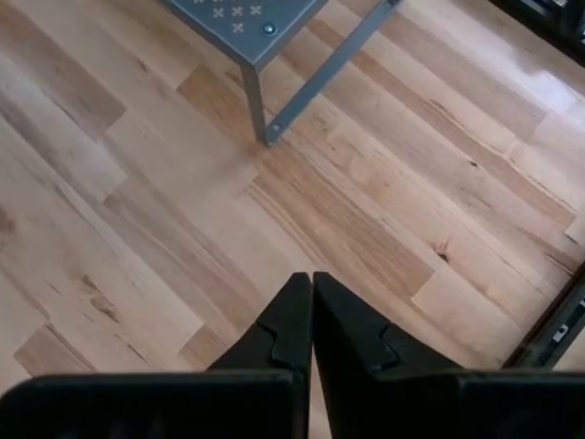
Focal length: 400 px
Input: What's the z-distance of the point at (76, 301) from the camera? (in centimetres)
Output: 33.5
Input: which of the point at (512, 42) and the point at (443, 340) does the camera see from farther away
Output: point at (512, 42)
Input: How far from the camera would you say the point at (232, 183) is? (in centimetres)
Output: 35.8
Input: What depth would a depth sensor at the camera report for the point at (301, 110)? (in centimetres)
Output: 37.2
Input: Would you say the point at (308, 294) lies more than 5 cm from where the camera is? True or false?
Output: true
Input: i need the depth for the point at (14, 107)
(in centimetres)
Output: 37.2
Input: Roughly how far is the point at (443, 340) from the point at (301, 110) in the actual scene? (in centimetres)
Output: 23.7
